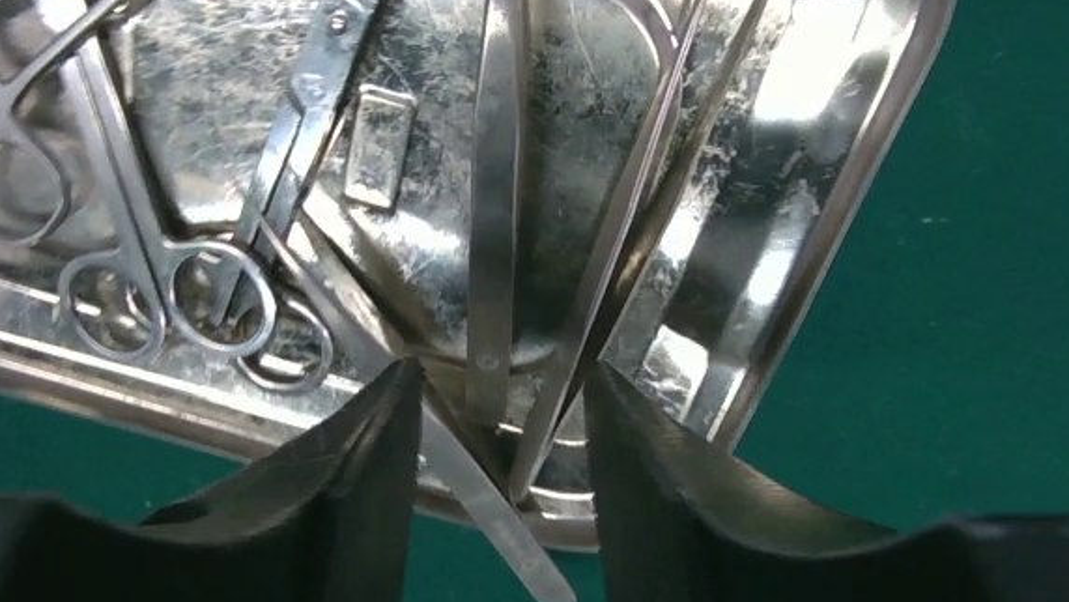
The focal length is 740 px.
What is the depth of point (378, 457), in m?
0.098
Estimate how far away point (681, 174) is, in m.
0.151
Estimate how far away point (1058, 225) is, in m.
0.151
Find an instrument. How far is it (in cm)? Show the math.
Location: (499, 113)
Endpoints: (473, 125), (525, 128)
Apparent size = sqrt((525 - 473)^2 + (128 - 125)^2) = 52 px
Actual size ≈ 1.1 cm
Distance = focal length * actual size / apparent size = 740 * 1.1 / 52 = 15.7 cm
